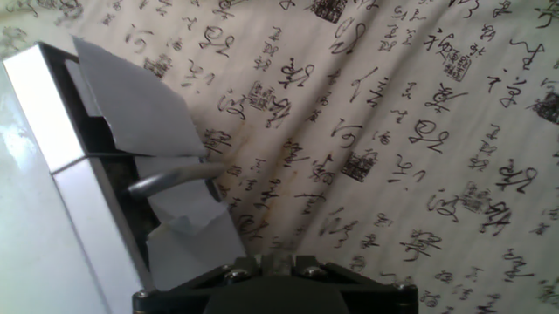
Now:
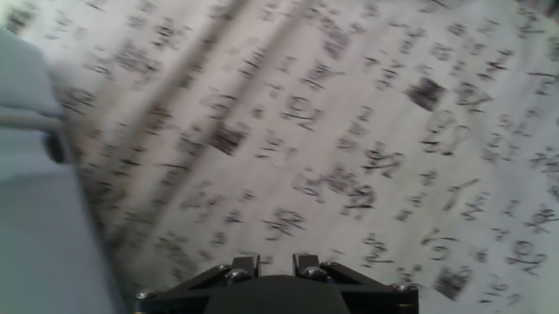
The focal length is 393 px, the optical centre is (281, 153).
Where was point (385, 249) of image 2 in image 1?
[525, 263]
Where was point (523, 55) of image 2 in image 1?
out of view
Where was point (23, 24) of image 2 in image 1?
[158, 75]
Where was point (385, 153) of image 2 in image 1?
[518, 169]
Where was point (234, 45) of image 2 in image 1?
[356, 77]
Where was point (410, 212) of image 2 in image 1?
[547, 225]
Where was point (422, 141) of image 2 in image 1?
[554, 155]
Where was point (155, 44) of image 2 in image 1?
[281, 83]
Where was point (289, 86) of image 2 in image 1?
[414, 111]
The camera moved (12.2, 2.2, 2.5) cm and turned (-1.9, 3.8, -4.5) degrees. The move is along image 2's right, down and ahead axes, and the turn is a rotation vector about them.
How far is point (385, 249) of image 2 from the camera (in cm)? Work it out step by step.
In image 1: (525, 263)
Lens distortion: small
Corrected for the turn = (525, 263) rotated by (1.9, -3.8, 4.5) degrees = (480, 262)
Disparity in x = 480 - 385 = 95 px
Pixels from centre = 480 - 281 = 199 px
Depth = (focal length * move right - pixels from centre * move ahead) / disparity = (393 * 12.2 - 199 * 2.5) / 95 = (4794.6 - 497.5) / 95 = 4297.1 / 95 = 45.2 cm
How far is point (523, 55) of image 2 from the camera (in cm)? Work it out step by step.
In image 1: out of view, so can't triangulate
Depth ≈ 45.0 cm
